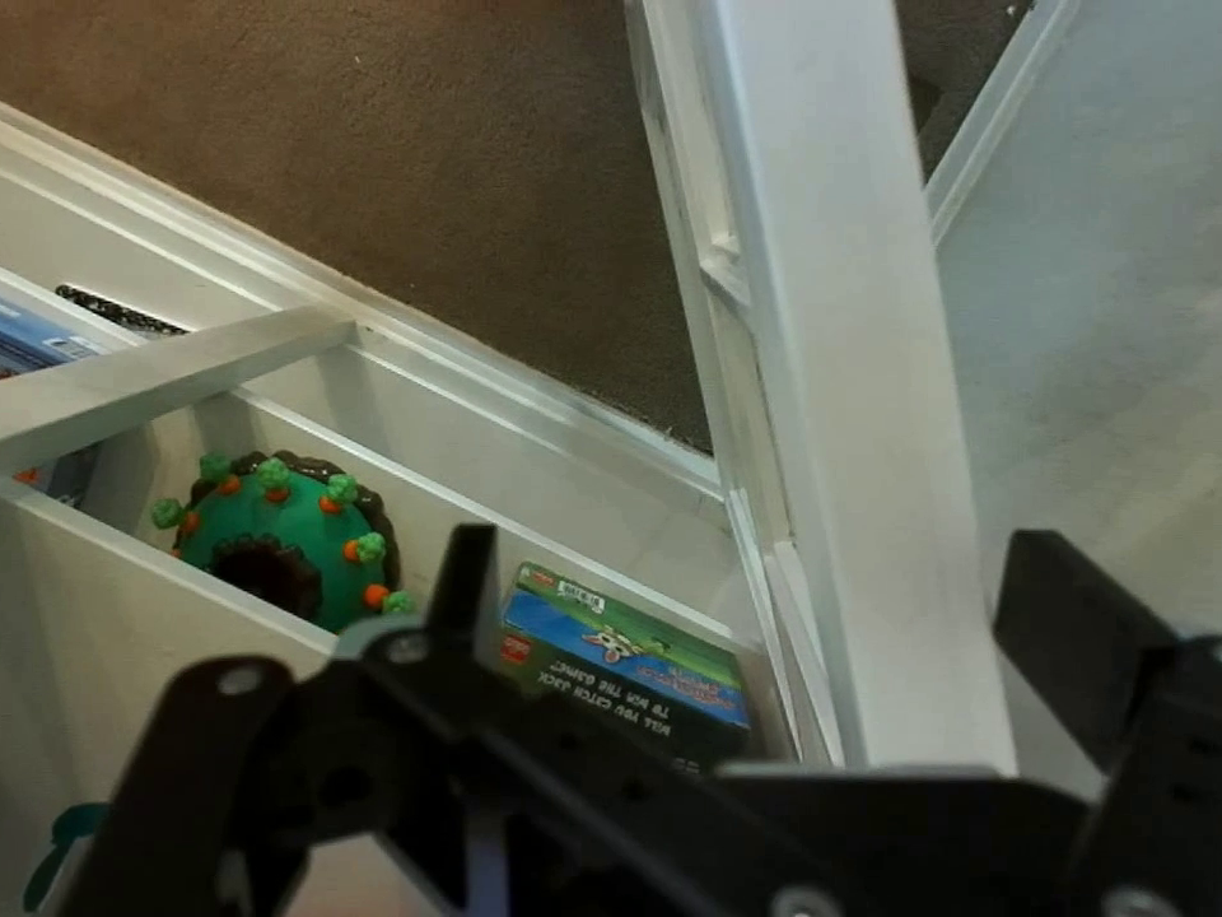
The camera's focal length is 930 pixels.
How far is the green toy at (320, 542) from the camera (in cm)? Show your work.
Actual span ≈ 18.4 cm
Edge pixels: (195, 481), (399, 581)
Apparent span = √((399 − 195)² + (581 − 481)²) = 227 px
Distance from the camera = focal length × actual span / apparent span = 930 × 18.4 / 227 = 75.4 cm
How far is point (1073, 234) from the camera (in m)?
0.72
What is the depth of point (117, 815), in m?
0.09
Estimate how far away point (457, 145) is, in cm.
108.7
